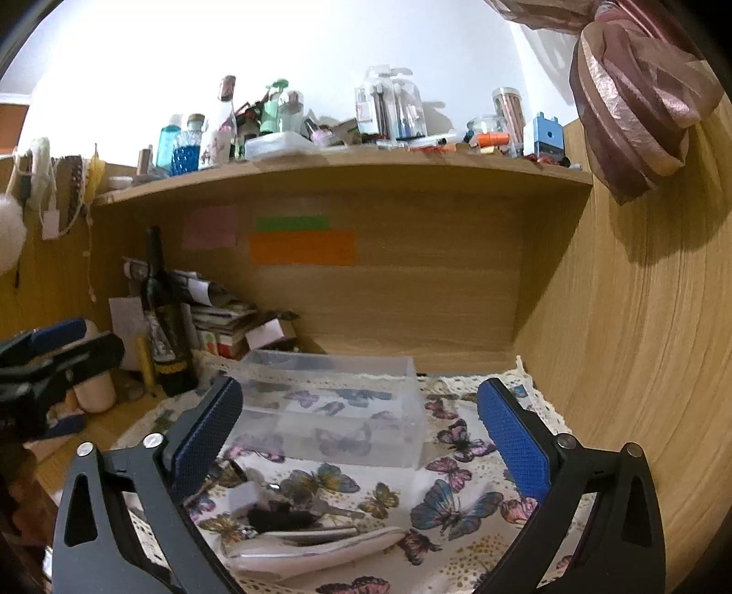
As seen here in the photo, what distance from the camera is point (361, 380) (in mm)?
476

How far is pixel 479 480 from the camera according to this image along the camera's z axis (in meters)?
0.251

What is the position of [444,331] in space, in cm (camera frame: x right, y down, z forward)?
(16.2, 5.4, 51.7)

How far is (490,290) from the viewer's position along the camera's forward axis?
48.8cm

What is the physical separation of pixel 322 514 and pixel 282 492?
52mm

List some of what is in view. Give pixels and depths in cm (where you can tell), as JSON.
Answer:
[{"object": "butterfly cloth", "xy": [458, 503], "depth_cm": 22.5}, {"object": "wooden side wall", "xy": [641, 343]}, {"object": "clear plastic box", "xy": [330, 407]}, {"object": "pink-white flat case", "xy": [311, 548]}]

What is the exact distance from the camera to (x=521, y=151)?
1.086ft

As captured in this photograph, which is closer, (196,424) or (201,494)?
(196,424)

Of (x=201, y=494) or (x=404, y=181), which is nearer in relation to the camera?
(x=201, y=494)

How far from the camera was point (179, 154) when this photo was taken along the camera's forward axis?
0.310 meters

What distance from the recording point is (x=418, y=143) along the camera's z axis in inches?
11.36

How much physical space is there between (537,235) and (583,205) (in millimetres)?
140

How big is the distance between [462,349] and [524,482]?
0.484 m

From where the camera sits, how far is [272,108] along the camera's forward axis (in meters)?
0.376

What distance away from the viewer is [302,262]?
51.7cm

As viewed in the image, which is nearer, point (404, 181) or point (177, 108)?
point (404, 181)

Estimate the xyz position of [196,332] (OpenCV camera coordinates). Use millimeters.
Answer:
(-291, 54, 445)

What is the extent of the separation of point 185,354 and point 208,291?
118mm
